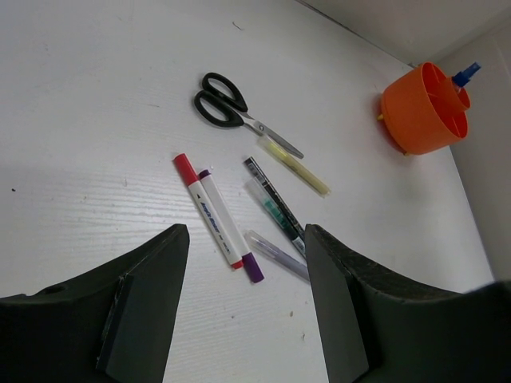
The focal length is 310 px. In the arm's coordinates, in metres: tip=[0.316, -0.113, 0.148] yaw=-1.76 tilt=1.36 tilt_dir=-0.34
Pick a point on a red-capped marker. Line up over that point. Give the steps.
Red-capped marker: at (181, 163)
Where the gripper would land: (154, 274)
Offset right in the image ≈ 0.010 m
Offset up in the image ≈ 0.104 m
Image right, in the arm's axes = (cos(yaw), sin(yaw)) = (cos(-1.76), sin(-1.76)) = (-0.188, -0.982)
Image up, in the arm's axes = (-sin(yaw), cos(yaw)) = (0.982, -0.188)
Move = offset right × image right + offset up × image up = 0.010 × (-0.188, -0.982) + 0.104 × (0.982, -0.188) = (0.100, -0.029) m
New position = tip + move = (0.316, -0.113) + (0.100, -0.029) = (0.416, -0.142) m
Distance to move = √(0.100² + (-0.029)²) = 0.104 m
Lined up before the move (within 0.02 m)? 0.104 ≥ 0.02, so no
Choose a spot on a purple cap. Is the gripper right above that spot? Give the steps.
Purple cap: at (252, 269)
Where the gripper would land: (154, 274)
Offset right in the image ≈ 0.092 m
Offset up in the image ≈ 0.014 m
Image right, in the arm's axes = (cos(yaw), sin(yaw)) = (cos(-1.76), sin(-1.76)) = (-0.188, -0.982)
Image up, in the arm's axes = (-sin(yaw), cos(yaw)) = (0.982, -0.188)
Move = offset right × image right + offset up × image up = 0.092 × (-0.188, -0.982) + 0.014 × (0.982, -0.188) = (-0.004, -0.093) m
New position = tip + move = (0.316, -0.113) + (-0.004, -0.093) = (0.312, -0.206) m
Distance to move = √((-0.004)² + (-0.093)²) = 0.093 m
Lined up (within 0.02 m)? 0.093 ≥ 0.02, so no
